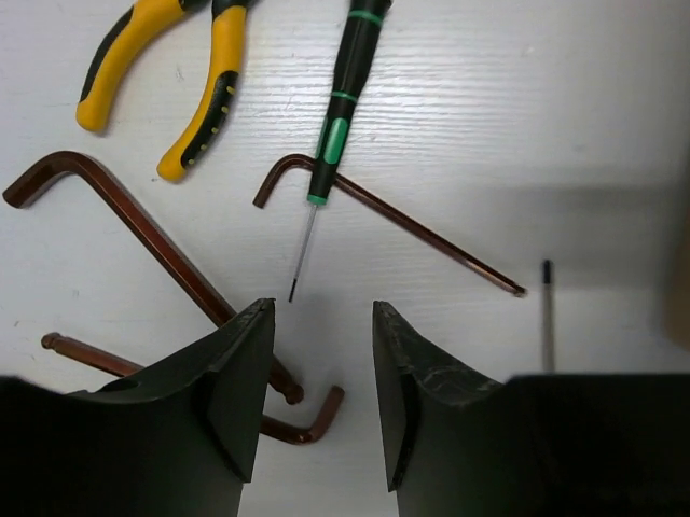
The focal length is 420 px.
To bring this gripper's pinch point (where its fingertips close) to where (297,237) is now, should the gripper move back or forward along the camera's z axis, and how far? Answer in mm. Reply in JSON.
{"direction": "forward", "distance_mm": 68}

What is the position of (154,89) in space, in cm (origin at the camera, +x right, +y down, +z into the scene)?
(-8.8, -8.3, 20.3)

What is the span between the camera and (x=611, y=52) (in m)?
0.201

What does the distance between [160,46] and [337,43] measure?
0.084 metres

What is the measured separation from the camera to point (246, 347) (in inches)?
3.99

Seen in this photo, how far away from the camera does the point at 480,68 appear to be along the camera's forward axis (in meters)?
0.202

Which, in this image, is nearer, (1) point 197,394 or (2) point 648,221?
(1) point 197,394

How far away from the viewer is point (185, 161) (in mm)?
197

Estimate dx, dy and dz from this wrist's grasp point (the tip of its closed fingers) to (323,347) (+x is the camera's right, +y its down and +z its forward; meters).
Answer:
(-0.002, 0.029, 0.079)

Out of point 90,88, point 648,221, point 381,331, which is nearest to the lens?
point 381,331

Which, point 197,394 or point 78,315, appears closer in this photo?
point 197,394

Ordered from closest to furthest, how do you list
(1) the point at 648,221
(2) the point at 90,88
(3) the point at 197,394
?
1. (3) the point at 197,394
2. (2) the point at 90,88
3. (1) the point at 648,221

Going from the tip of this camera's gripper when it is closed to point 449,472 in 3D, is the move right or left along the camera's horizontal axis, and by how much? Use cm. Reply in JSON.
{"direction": "right", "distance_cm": 2.0}

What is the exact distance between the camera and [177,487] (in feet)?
0.218

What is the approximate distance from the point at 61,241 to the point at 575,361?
281 mm

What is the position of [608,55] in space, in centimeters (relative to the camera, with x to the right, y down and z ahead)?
(13.1, -10.0, 20.1)

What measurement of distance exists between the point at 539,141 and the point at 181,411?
208 mm

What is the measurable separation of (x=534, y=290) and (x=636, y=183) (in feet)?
0.241

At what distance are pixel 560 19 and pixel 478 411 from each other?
22.4 cm

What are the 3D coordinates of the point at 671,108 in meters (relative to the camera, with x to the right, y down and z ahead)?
(0.164, -0.076, 0.206)

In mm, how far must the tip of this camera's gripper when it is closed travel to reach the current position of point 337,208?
79

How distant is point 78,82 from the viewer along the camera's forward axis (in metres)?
0.202

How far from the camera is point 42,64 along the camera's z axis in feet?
0.657

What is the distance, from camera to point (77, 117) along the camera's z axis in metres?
0.193

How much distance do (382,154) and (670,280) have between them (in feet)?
0.540

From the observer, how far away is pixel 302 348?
0.748 feet

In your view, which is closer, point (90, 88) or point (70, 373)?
point (90, 88)
